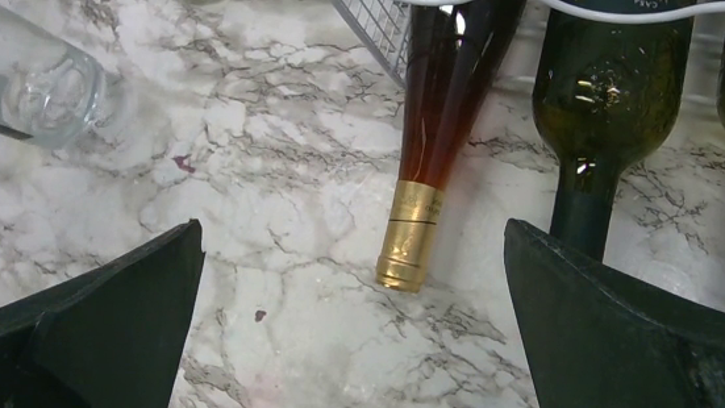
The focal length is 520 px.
Which one are the fingertips closer to: the gold-capped bottle seen at (459, 44) or the gold cap?
the gold cap
which way to nudge the arm for the dark green bottle seen at (608, 90), left or right
right
